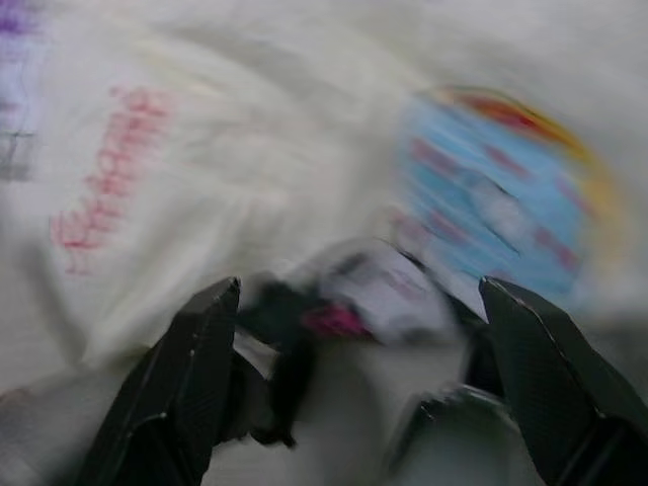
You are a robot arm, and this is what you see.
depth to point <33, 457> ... 7.5 inches
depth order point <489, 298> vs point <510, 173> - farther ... point <510, 173>
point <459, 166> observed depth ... 8.2 inches
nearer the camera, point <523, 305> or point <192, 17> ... point <523, 305>
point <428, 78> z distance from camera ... 8.1 inches
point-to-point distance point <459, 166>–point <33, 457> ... 9.6 inches
